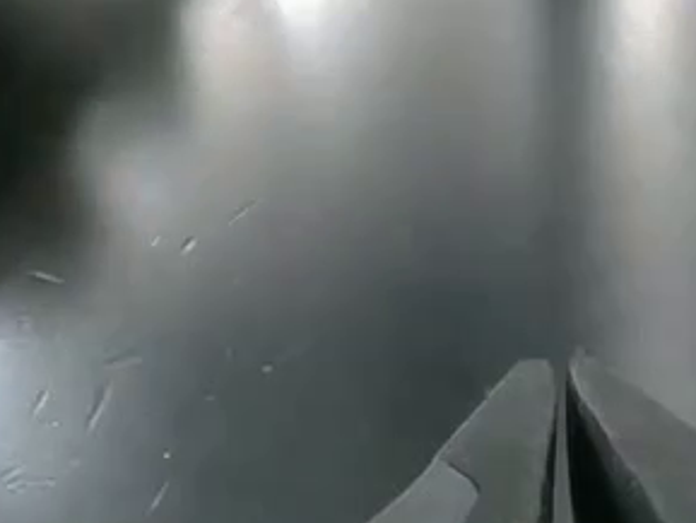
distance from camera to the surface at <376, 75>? Close to 25.5cm.
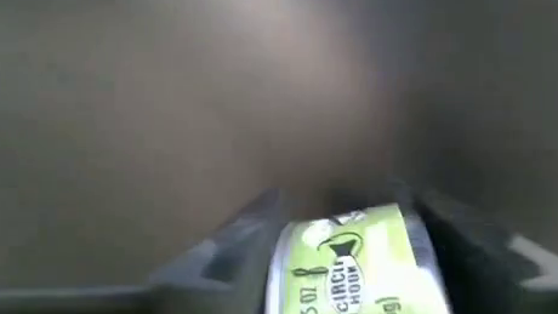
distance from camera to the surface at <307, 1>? Close to 13.9cm.
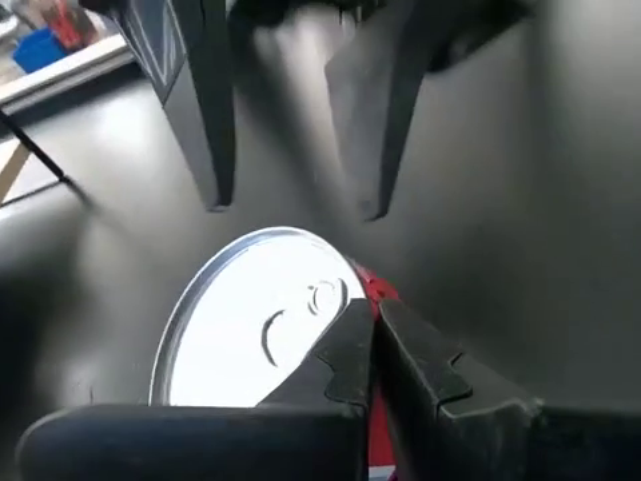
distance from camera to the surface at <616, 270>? Close to 16.1cm.
